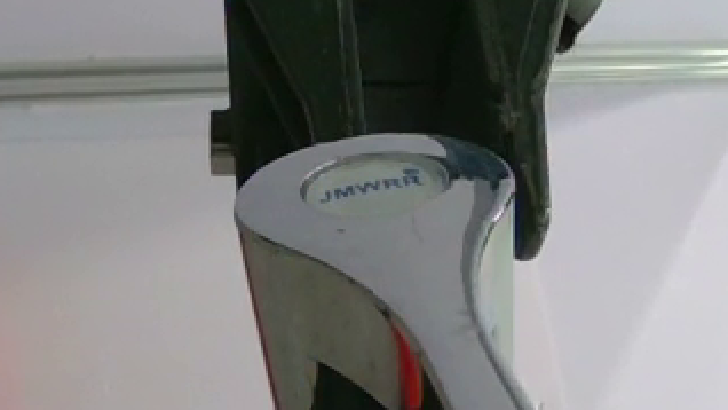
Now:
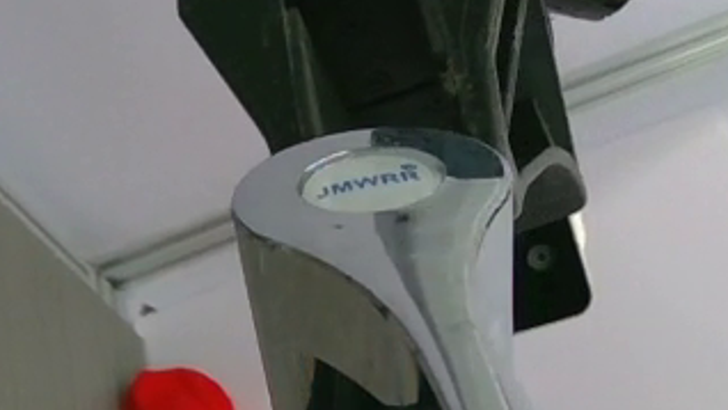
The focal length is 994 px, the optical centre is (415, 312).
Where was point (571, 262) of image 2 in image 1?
hidden
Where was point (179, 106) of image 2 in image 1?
out of view
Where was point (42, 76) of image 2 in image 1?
out of view
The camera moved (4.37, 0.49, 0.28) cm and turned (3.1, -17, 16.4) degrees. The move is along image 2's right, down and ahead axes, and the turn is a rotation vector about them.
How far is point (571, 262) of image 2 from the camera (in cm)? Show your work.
Match in image 1: hidden, so can't triangulate
Depth by eye ~ 29.8 cm
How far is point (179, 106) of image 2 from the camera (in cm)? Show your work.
Match in image 1: out of view, so can't triangulate
Depth by eye ~ 84.3 cm
